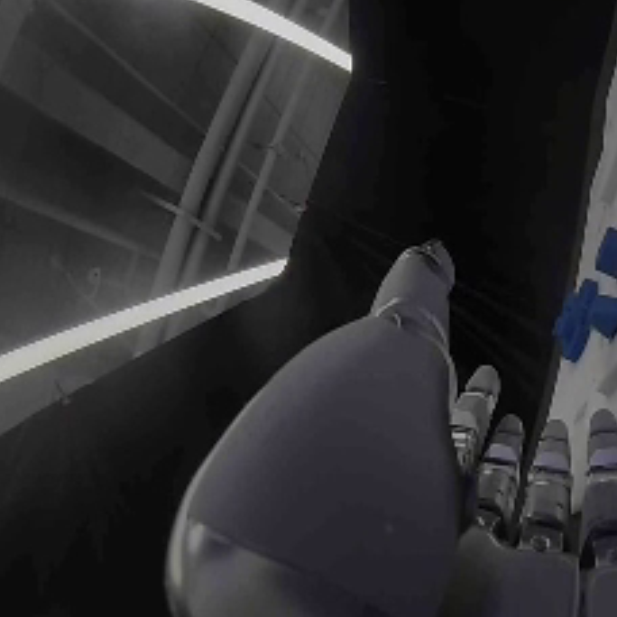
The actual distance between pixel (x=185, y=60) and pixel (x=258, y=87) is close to 0.51 meters.
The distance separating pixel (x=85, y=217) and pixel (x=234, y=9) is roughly 1.31 meters.
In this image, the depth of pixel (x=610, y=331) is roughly 0.12 meters.
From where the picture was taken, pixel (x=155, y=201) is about 2.37 meters away.
